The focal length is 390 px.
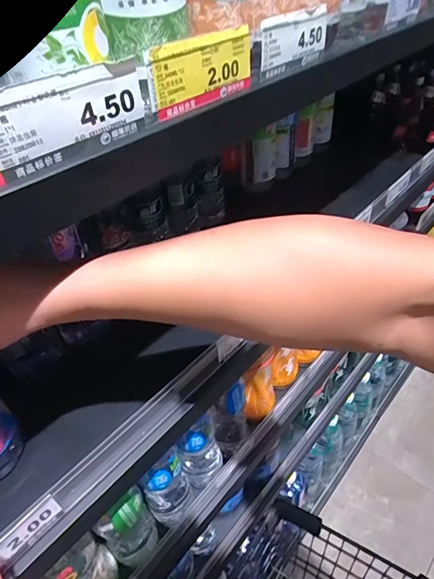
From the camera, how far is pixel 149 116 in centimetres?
23.5

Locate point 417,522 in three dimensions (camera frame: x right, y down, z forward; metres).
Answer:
(0.674, 0.782, 1.294)

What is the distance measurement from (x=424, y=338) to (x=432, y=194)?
82.9cm

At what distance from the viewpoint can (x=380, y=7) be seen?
15.79 inches

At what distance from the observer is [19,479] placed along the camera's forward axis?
1.190ft

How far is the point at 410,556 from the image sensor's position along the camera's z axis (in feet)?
3.720

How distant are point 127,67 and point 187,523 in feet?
1.896

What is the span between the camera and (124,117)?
8.76 inches

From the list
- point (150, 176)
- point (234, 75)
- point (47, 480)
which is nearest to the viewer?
point (234, 75)

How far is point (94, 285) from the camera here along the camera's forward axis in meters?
0.240

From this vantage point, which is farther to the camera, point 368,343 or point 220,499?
point 220,499

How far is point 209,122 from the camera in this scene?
59.5 cm

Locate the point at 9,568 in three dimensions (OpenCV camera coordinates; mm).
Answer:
(-161, 217, 301)

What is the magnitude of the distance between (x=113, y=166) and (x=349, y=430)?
1114mm

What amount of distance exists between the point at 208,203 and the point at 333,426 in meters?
0.740

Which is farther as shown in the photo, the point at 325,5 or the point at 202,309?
the point at 325,5

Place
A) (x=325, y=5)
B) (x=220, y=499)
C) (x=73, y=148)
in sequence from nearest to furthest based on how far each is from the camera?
1. (x=73, y=148)
2. (x=325, y=5)
3. (x=220, y=499)

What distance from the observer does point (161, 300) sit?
0.243m

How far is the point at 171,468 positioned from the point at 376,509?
1.168m

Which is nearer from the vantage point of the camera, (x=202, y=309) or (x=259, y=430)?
(x=202, y=309)

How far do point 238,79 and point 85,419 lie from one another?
1.126 ft

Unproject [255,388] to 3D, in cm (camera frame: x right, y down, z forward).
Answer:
(6.3, 16.3, 63.4)

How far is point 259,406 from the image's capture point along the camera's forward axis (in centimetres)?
65.5
